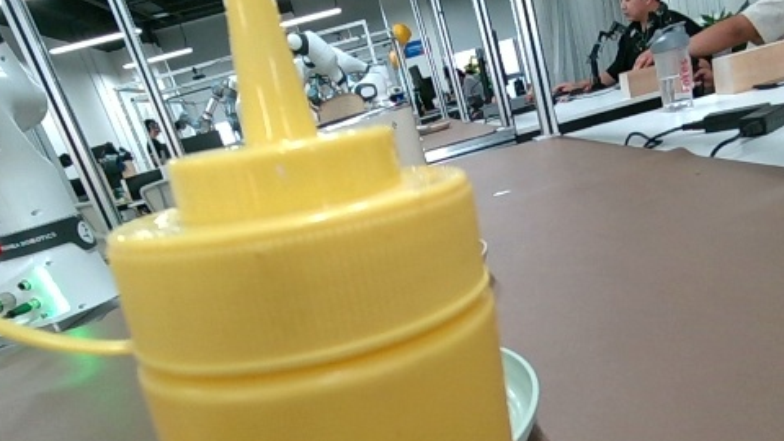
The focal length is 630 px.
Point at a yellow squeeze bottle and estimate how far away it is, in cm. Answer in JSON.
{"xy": [311, 304], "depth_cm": 9.2}
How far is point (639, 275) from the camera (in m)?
0.523
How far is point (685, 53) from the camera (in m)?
1.562
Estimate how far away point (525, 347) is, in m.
0.447
